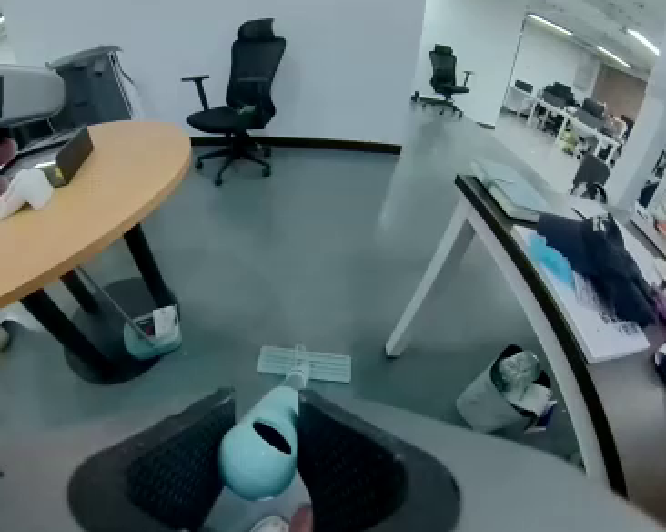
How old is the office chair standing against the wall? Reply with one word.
Unknown
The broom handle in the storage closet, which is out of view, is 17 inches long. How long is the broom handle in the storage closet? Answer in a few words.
17 inches long
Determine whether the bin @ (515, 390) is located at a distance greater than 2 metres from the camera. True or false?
false
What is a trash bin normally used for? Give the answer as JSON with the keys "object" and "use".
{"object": "trash bin", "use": "holding rubbish until it is thrown out"}
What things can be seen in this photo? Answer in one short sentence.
There are black office chairs, a round wooden table, a dark desk with papers and cloth on it, a waste bin and a light blue tool held in the gripper.
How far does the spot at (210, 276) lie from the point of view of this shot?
The distance between the lens and the spot at (210, 276) is 1.25 metres.
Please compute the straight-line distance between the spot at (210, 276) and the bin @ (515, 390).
The distance separating the spot at (210, 276) and the bin @ (515, 390) is roughly 1.32 metres.
